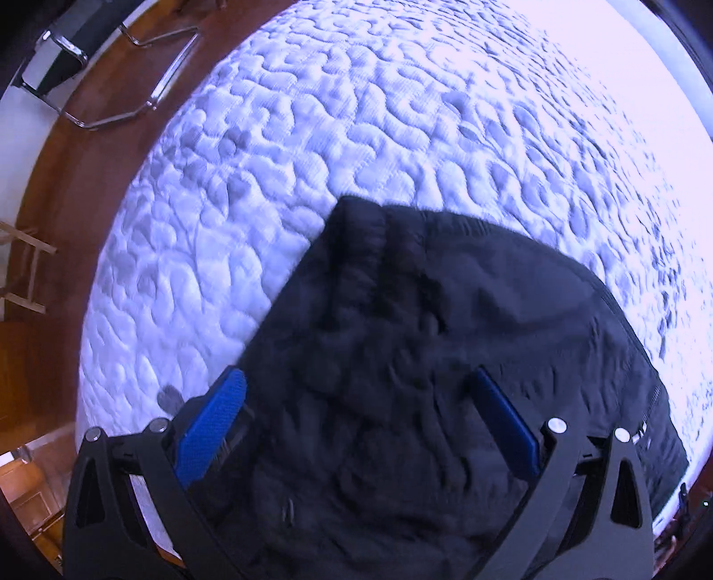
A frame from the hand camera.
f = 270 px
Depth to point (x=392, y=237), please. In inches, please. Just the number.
5.0
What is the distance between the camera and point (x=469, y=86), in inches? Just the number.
5.2
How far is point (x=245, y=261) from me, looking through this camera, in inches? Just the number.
5.3
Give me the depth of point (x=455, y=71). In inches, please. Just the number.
5.2
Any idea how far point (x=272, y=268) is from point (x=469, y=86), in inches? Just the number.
6.8
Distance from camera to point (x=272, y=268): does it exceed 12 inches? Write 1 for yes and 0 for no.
0
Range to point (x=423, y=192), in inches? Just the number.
5.2
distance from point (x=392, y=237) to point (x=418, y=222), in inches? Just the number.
0.6
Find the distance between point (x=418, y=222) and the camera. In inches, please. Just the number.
5.1
